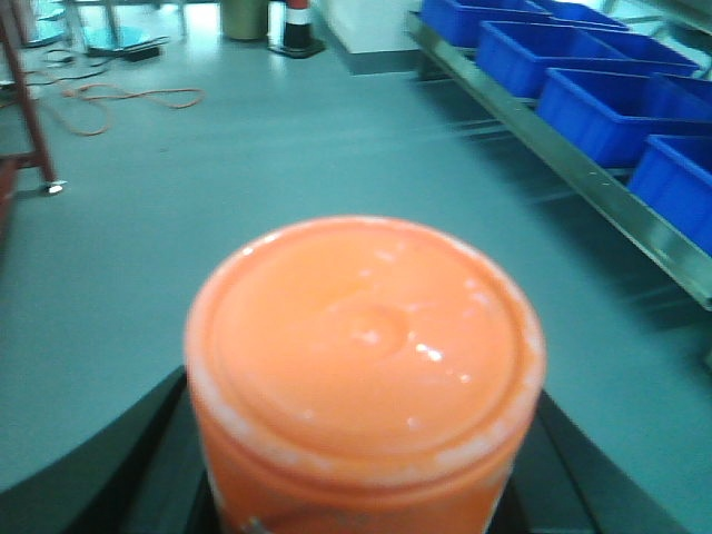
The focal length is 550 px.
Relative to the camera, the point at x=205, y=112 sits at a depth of 233.8 centimetres.
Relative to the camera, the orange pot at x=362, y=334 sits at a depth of 8.7 centimetres.
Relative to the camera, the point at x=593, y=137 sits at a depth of 162.9 centimetres.
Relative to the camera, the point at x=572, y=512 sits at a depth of 8.3 centimetres.
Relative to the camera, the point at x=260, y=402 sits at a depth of 7.9 centimetres.
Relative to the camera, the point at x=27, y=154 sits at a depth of 179.1 centimetres.
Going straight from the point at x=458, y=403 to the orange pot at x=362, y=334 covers 1.8 centimetres.
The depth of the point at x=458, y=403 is 7.9 centimetres.
